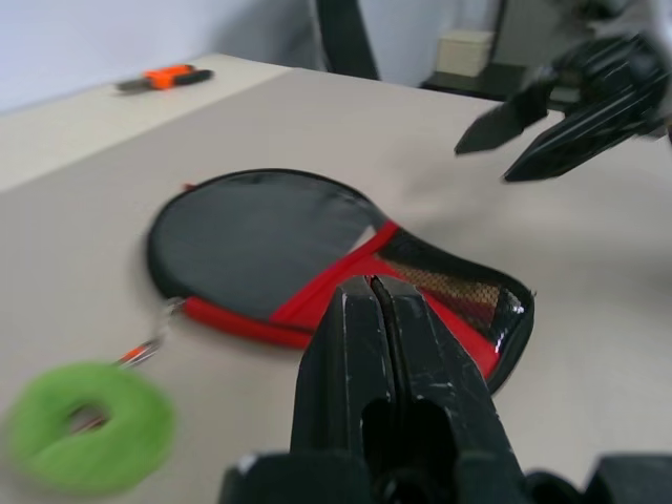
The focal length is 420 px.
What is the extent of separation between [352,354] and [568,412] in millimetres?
195

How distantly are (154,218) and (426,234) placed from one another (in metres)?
0.213

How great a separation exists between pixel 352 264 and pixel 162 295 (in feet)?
0.404

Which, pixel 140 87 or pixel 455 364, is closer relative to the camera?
pixel 455 364

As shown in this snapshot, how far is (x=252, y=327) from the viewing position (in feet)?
0.763

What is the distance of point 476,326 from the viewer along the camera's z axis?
22.9 centimetres

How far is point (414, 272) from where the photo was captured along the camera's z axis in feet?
0.885

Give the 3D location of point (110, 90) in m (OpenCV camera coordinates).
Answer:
(-0.334, -0.253, 0.617)

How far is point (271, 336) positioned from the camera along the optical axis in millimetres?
230

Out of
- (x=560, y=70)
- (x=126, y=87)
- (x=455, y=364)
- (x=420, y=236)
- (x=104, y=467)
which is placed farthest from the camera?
(x=126, y=87)

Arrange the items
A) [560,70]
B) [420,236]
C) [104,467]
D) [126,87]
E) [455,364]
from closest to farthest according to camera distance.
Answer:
1. [455,364]
2. [104,467]
3. [560,70]
4. [420,236]
5. [126,87]

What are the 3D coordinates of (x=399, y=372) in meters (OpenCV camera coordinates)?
(0.010, 0.017, 0.064)

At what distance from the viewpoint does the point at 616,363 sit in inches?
9.18

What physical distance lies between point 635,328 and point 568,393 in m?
0.079

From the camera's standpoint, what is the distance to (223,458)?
0.184m

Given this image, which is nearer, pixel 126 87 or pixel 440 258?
pixel 440 258

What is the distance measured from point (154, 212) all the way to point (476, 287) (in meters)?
0.257

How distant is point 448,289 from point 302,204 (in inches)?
5.94

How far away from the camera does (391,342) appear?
69 millimetres

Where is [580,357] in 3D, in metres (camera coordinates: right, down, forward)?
(0.141, 0.057, 0.236)

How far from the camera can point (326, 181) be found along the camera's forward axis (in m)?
0.377

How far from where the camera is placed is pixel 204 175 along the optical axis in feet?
1.310
